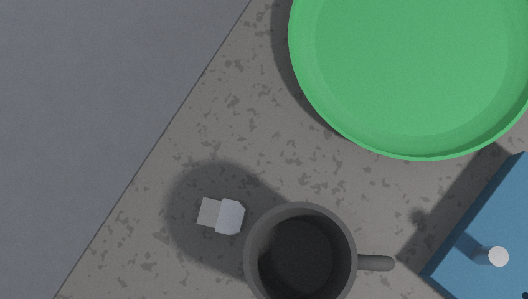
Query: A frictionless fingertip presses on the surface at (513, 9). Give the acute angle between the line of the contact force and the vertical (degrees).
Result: approx. 24°
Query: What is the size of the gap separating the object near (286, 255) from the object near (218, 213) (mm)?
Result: approx. 13mm
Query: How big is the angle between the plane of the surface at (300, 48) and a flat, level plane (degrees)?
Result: approx. 29°
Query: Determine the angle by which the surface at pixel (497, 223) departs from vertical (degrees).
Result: approx. 90°
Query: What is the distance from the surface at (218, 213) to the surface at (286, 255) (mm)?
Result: approx. 59mm
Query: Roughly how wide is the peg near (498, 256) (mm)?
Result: approx. 13mm
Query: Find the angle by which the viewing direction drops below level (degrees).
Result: approx. 78°
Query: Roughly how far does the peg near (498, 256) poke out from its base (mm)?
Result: approx. 27mm
